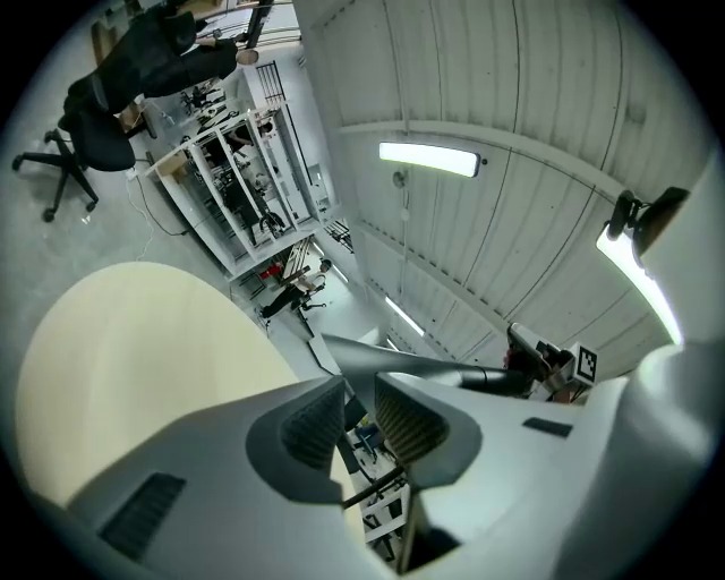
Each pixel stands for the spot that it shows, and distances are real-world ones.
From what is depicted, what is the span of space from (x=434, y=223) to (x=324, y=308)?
4.910 metres

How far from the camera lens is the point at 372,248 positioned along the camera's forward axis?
166.00 inches

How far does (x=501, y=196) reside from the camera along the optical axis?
1.246 m

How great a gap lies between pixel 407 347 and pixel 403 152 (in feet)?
19.216

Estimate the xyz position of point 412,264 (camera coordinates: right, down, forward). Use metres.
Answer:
(0.865, -0.452, 2.831)

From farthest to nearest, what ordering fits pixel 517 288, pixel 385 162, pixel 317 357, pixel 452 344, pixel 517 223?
1. pixel 317 357
2. pixel 452 344
3. pixel 385 162
4. pixel 517 288
5. pixel 517 223

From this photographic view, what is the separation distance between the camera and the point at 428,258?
2.711 meters

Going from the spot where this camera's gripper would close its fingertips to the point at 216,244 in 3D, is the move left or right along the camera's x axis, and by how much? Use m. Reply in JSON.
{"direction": "left", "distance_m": 2.311}

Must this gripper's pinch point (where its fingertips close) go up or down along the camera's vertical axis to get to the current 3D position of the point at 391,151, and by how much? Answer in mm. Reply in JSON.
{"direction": "up", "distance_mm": 1596}

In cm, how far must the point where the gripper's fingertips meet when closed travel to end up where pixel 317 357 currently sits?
598.4

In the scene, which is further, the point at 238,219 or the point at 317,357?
the point at 317,357

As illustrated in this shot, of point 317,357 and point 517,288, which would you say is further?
point 317,357

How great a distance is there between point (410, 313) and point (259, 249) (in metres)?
3.799

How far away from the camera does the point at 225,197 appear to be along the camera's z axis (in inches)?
82.23

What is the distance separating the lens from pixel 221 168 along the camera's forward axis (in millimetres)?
2279

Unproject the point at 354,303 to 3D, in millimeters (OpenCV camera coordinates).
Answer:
(-288, 436, 6204)

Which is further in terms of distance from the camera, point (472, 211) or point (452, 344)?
point (452, 344)

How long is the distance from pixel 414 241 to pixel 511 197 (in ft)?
5.545

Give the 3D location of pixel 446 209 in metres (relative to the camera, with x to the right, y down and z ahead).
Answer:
(1.047, -1.014, 1.875)

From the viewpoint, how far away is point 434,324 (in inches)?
146.86

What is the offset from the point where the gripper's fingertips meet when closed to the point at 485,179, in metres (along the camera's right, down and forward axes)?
(1.185, -1.135, 1.165)

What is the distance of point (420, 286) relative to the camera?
3361 millimetres

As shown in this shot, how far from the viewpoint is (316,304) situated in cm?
627.7

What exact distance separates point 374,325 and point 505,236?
4.765 metres

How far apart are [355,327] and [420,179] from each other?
4.817 m

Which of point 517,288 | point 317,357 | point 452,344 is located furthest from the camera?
point 317,357

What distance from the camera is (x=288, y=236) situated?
2896 millimetres
